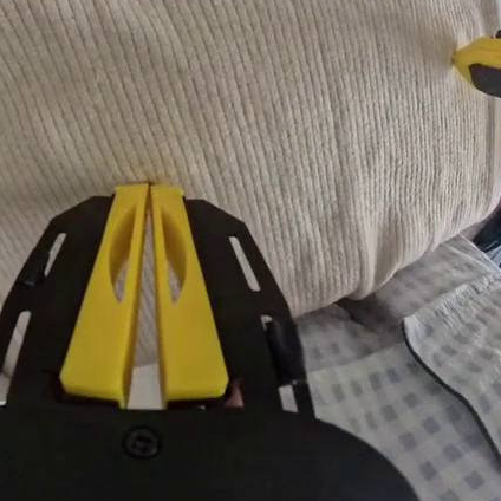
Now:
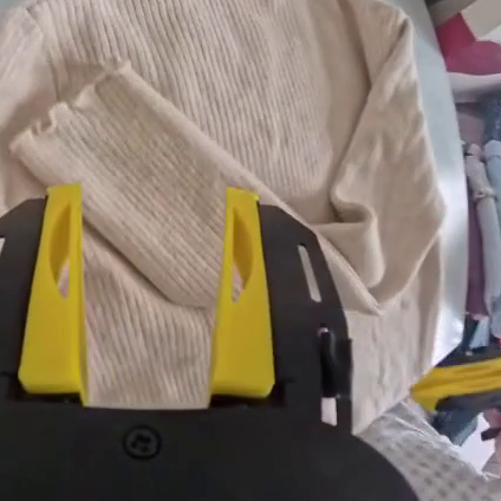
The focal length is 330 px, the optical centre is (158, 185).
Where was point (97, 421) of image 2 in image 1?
on the gripper
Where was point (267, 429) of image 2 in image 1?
on the gripper
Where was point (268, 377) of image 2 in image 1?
on the gripper
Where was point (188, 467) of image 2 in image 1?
on the gripper
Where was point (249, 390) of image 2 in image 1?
on the gripper
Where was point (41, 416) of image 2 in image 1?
on the gripper
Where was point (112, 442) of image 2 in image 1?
on the gripper
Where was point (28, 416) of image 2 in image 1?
on the gripper
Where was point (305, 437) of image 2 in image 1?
on the gripper
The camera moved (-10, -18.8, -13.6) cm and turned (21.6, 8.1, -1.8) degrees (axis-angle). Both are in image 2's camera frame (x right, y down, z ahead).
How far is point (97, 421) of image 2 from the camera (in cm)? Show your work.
Match in image 1: it moves with the camera, so can't triangulate
Depth by eye ≈ 4.9 cm
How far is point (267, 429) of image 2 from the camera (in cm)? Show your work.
Match in image 1: it moves with the camera, so can't triangulate
Depth by eye ≈ 4.7 cm
